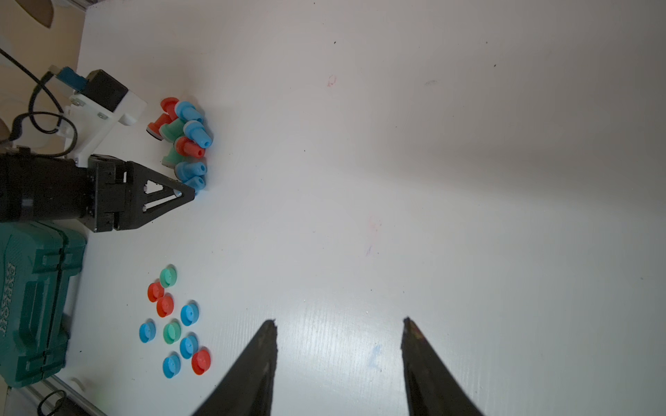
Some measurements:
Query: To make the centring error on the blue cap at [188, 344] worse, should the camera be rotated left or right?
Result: Right.
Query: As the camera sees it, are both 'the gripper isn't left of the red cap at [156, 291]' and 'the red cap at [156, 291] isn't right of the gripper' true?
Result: Yes.
